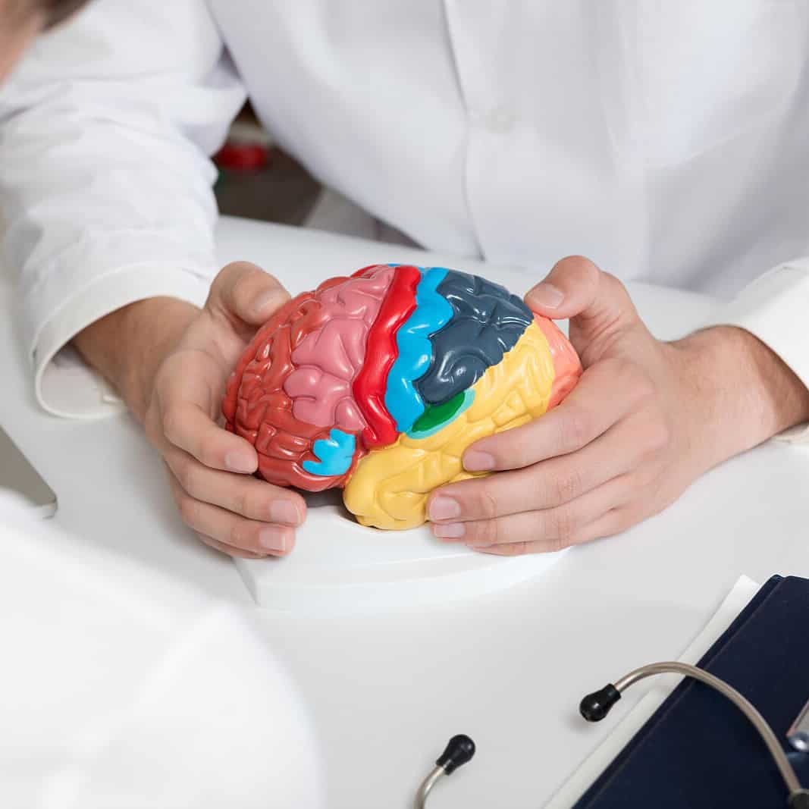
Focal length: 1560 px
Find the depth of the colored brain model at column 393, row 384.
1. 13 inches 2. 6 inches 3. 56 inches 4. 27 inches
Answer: 4.
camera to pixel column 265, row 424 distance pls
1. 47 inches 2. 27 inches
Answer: 2.
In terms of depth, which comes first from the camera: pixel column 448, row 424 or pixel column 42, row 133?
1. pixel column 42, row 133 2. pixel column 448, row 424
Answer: 2.
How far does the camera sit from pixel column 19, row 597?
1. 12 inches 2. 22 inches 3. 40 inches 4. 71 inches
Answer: 2.
